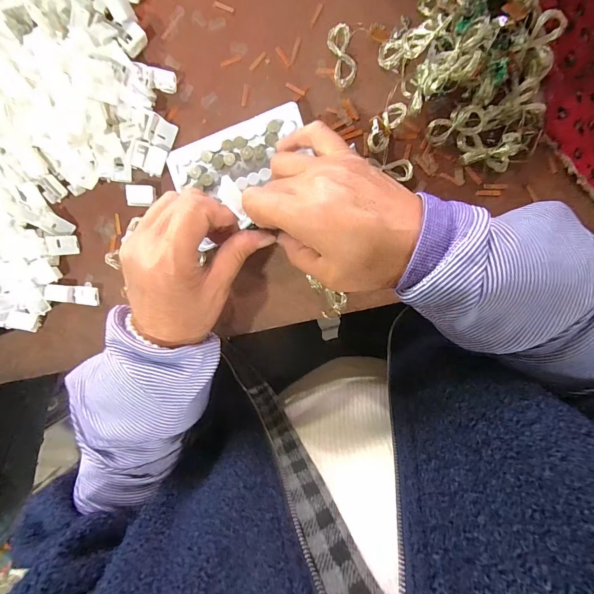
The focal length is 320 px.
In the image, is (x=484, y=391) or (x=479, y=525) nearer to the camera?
(x=479, y=525)

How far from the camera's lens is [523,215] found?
224mm

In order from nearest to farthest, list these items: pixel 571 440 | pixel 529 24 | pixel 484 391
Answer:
pixel 571 440, pixel 484 391, pixel 529 24

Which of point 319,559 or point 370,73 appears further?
point 370,73

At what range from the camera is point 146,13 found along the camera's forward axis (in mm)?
327

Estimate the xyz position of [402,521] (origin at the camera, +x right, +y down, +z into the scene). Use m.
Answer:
(0.065, 0.139, 0.197)

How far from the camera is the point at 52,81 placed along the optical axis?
29.1cm

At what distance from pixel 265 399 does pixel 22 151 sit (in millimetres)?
350

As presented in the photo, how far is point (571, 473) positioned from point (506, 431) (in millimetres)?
36

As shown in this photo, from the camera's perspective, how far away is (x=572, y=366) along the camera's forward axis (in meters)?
0.218

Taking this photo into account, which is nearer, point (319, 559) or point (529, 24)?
point (319, 559)

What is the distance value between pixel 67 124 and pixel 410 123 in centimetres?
32.5

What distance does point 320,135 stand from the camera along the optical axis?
0.226 meters

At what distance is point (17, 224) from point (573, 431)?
1.636ft

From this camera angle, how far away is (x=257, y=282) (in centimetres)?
33.4

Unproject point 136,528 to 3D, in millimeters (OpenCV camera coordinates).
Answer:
(-115, 167, 229)

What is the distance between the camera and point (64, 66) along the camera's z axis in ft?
0.966

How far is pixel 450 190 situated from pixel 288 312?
20.2 centimetres

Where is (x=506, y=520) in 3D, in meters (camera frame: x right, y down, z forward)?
(0.116, 0.125, 0.177)

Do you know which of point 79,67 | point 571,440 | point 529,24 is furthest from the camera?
point 79,67

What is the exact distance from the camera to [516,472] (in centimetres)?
18.5

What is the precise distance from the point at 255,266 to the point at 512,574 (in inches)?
11.29

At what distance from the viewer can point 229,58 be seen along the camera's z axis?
12.84 inches
